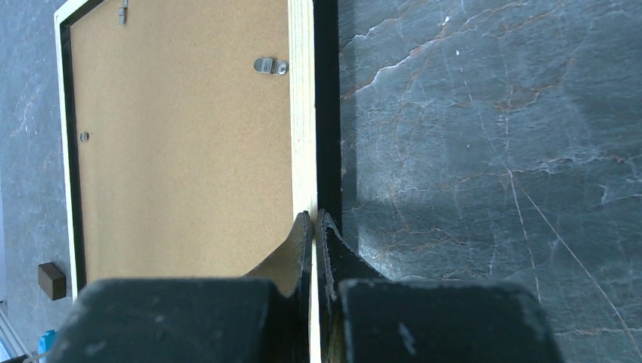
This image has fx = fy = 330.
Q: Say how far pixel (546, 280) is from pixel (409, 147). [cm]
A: 7.1 cm
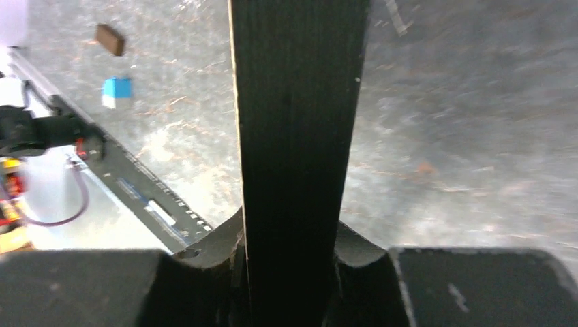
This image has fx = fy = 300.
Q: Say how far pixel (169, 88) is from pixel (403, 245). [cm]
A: 40.7 cm
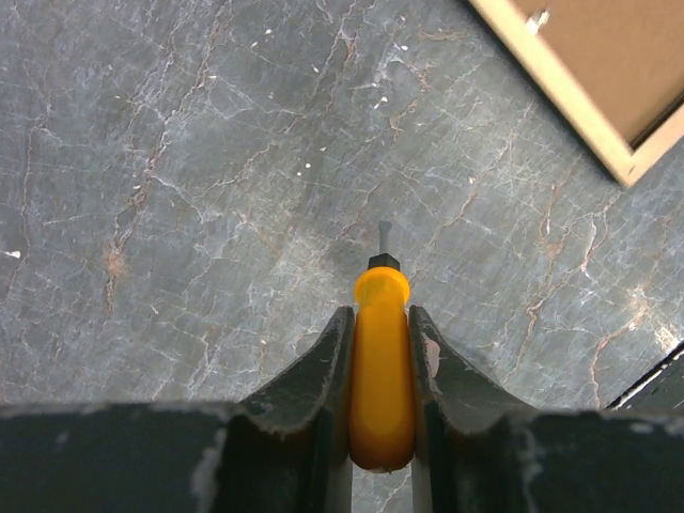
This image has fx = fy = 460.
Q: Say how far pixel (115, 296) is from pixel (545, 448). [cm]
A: 31.9 cm
